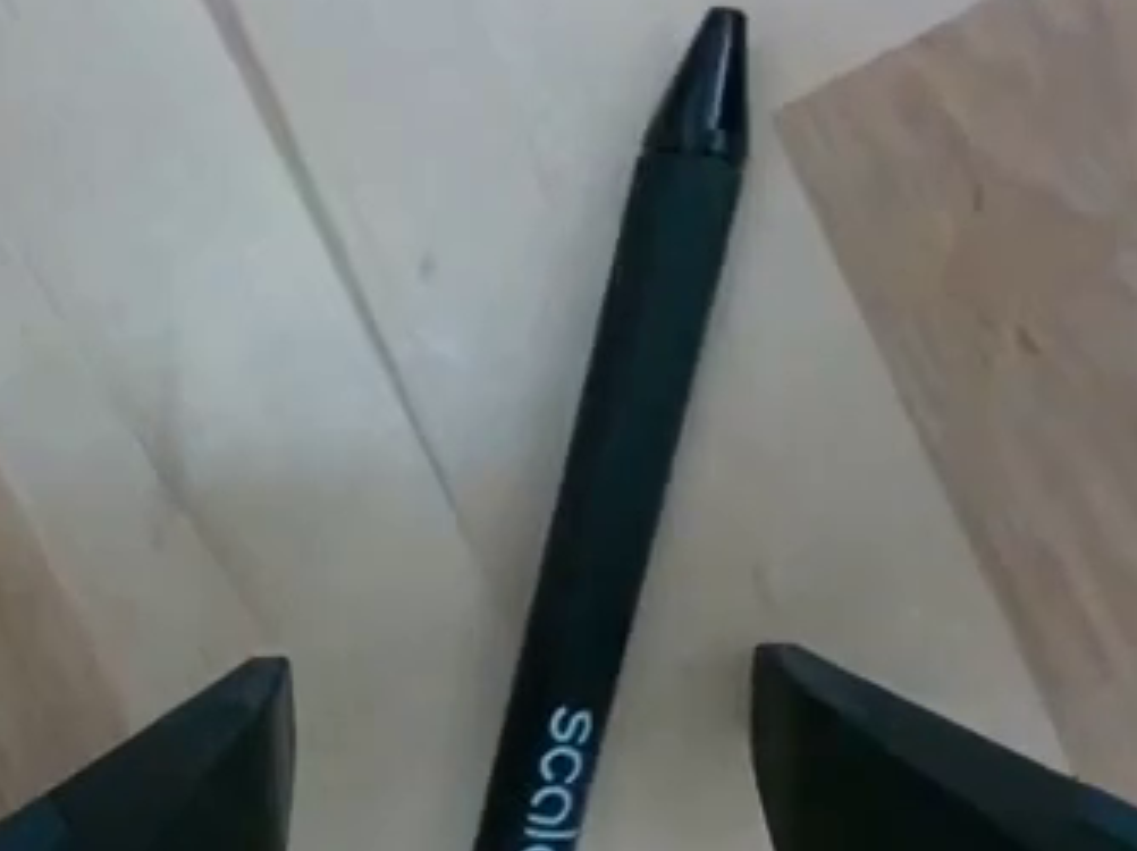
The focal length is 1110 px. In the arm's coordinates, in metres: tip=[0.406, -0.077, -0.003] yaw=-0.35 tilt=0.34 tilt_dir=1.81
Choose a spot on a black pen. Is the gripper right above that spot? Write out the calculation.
Black pen: at (600, 549)
Spot straight below the gripper: (514, 699)
Error right in the picture ≈ 0.008 m
Error up in the picture ≈ 0.016 m
Picture right, in the arm's axes = (cos(yaw), sin(yaw)) = (cos(-0.35), sin(-0.35)) = (0.939, -0.343)
Picture up, in the arm's axes = (-sin(yaw), cos(yaw)) = (0.343, 0.939)
Move = error right × picture right + error up × picture up = 0.008 × (0.939, -0.343) + 0.016 × (0.343, 0.939) = (0.013, 0.012) m
Goal = tip + move = (0.406, -0.077) + (0.013, 0.012) = (0.419, -0.065) m
Length of the move = √(0.013² + 0.012²) = 0.018 m
Lined up (within 0.02 m)? 0.018 < 0.02, so yes
